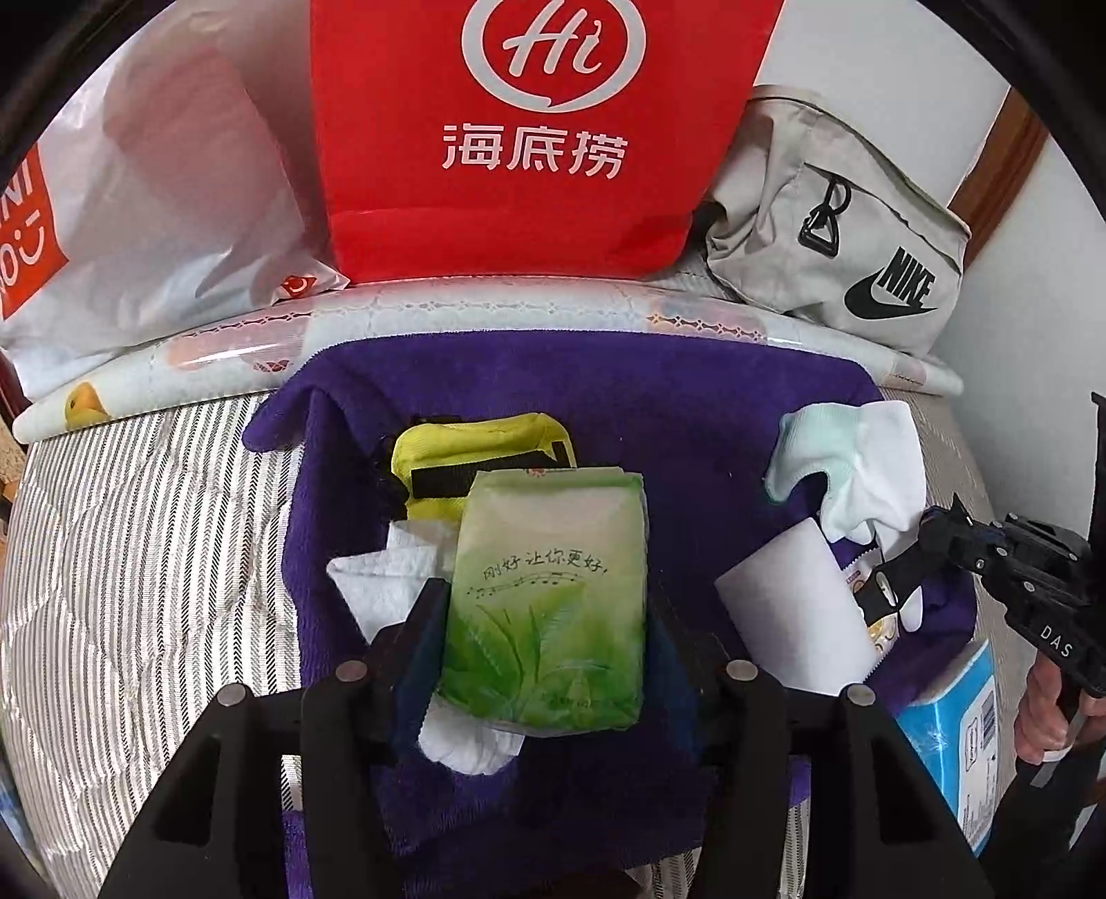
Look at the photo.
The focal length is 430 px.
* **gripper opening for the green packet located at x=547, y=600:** 50 mm
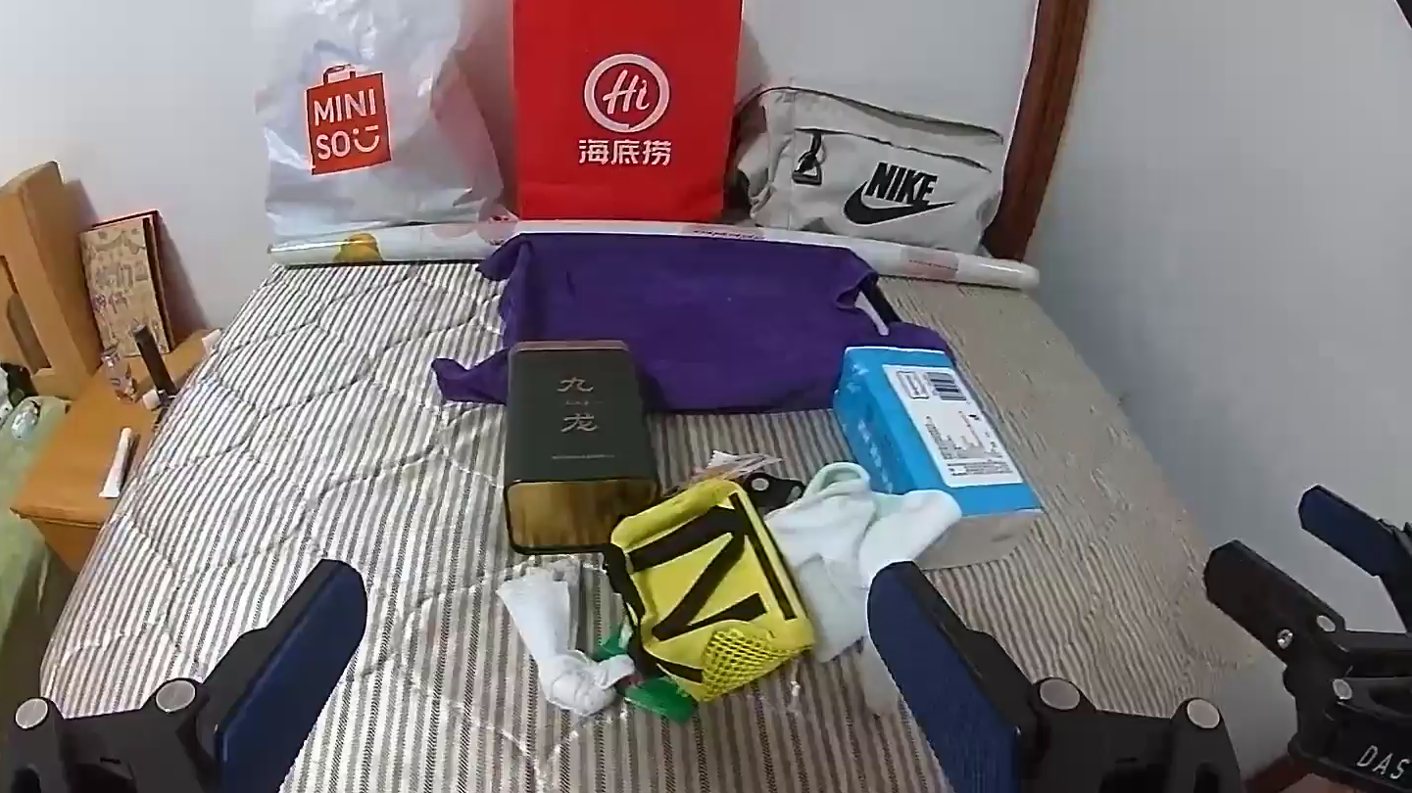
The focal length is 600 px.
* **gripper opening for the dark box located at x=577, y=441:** 76 mm
